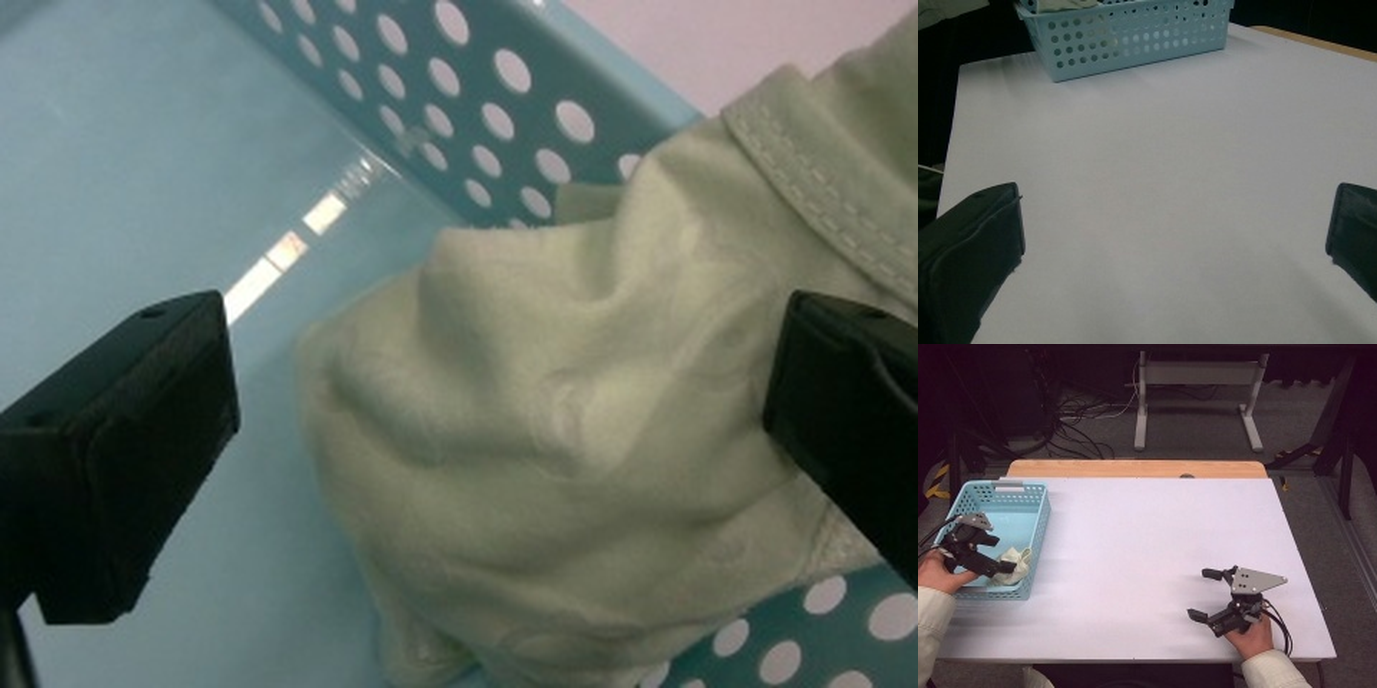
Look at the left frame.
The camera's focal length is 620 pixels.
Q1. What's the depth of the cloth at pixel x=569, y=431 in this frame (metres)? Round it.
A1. approx. 0.09 m

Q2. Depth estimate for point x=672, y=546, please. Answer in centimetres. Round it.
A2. approx. 10 cm

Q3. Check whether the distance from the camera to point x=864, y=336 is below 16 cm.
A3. yes

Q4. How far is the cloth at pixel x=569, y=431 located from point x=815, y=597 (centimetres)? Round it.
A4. approx. 6 cm

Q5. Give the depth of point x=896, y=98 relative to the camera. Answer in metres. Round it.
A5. approx. 0.08 m

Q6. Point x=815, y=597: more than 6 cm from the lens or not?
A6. yes

